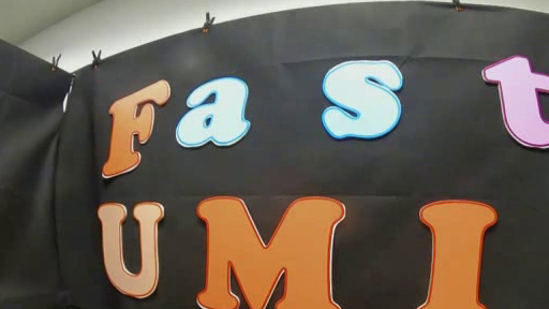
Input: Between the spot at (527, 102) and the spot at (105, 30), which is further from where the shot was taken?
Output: spot at (105, 30)
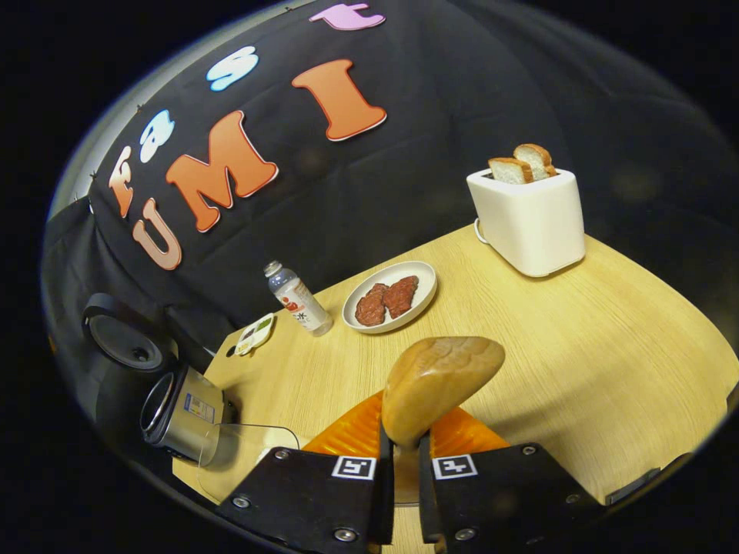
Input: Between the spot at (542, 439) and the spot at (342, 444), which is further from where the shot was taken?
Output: spot at (542, 439)
